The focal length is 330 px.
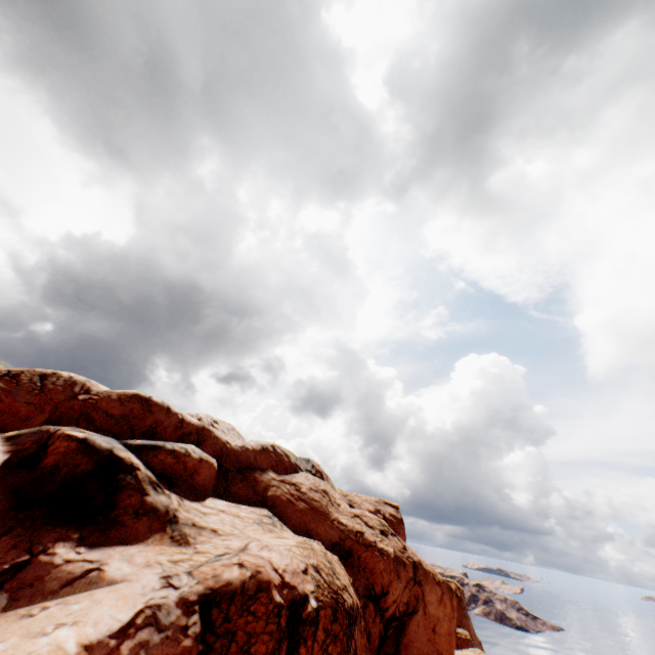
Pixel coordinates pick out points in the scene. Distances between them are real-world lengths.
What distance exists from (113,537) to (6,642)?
584 centimetres

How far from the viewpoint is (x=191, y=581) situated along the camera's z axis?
14.0m

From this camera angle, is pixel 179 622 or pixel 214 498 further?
pixel 214 498

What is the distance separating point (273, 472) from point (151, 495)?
44.7 ft

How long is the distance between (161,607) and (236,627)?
3013 mm

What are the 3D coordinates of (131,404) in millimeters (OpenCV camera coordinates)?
(-15335, 6046, 25625)

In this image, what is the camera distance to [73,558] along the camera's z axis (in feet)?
45.9

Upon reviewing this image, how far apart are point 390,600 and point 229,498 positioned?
14734 millimetres

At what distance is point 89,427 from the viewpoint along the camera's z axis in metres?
23.9

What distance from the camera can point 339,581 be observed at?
58.5 feet

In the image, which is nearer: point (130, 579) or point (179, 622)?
point (179, 622)

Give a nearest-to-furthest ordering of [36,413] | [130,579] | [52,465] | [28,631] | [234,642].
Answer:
[28,631], [234,642], [130,579], [52,465], [36,413]

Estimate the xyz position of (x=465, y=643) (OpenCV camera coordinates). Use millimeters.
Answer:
(17207, 39466, 40938)

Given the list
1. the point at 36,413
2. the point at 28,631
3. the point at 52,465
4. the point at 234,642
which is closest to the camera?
the point at 28,631

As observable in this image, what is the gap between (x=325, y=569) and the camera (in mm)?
17828

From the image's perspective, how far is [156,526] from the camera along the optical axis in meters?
17.3

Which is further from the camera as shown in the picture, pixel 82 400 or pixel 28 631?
pixel 82 400

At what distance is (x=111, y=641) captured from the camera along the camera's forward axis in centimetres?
1031

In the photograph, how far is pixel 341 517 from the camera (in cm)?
2917

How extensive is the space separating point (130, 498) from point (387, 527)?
24473mm

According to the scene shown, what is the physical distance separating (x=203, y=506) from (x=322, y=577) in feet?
29.7

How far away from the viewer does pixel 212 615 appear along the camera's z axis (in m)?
12.9

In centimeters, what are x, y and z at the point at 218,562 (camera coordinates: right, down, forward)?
(-512, 1103, 1538)
